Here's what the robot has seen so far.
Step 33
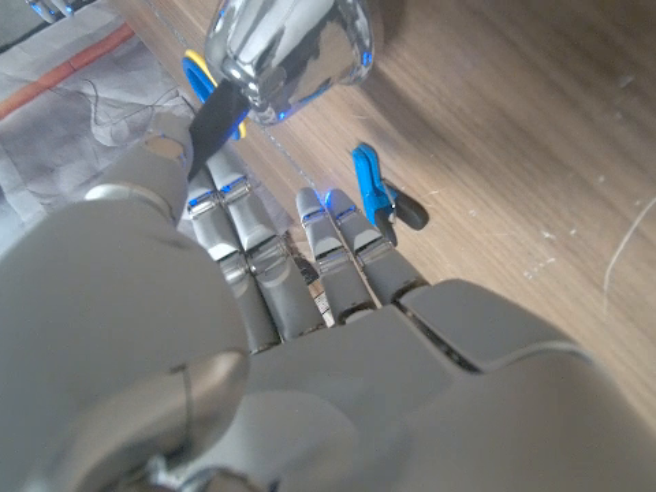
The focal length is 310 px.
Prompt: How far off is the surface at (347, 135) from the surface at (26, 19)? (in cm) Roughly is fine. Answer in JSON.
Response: {"result_cm": 96}

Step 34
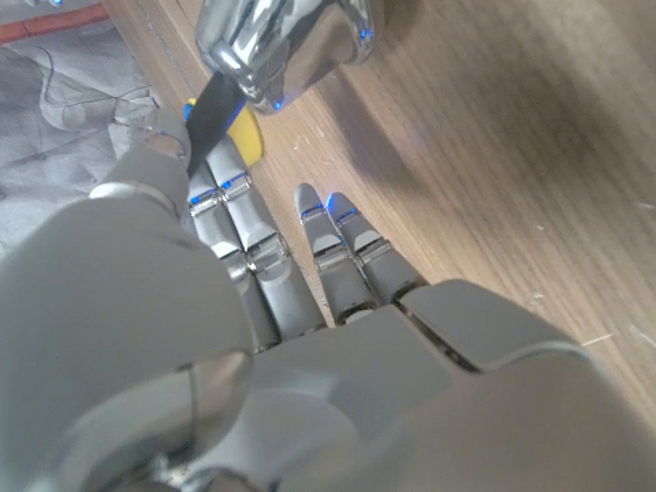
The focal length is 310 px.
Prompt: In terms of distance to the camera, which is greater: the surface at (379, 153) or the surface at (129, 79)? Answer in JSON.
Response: {"result": "surface at (129, 79)"}

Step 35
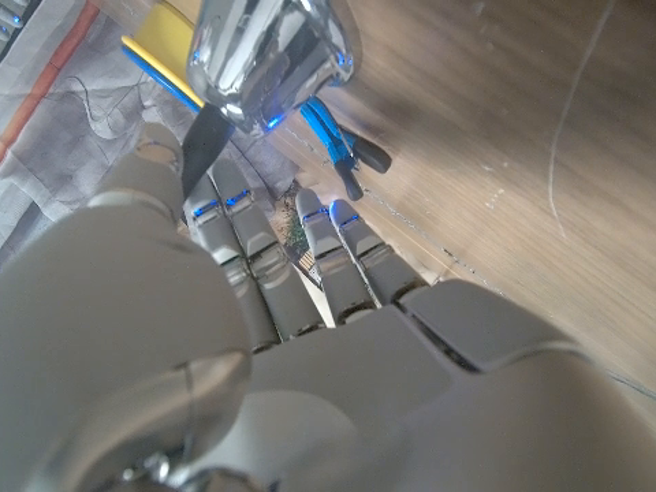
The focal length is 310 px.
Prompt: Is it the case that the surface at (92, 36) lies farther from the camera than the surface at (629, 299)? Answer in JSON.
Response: {"result": true}

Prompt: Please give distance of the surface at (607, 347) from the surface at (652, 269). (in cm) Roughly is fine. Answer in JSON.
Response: {"result_cm": 17}

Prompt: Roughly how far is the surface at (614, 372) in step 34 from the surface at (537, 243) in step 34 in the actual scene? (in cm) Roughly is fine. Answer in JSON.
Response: {"result_cm": 6}

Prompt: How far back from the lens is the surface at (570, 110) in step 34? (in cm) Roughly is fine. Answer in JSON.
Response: {"result_cm": 11}

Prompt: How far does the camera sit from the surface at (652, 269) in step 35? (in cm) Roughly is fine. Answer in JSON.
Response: {"result_cm": 12}

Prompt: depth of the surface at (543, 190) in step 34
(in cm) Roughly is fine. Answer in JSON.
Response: {"result_cm": 12}

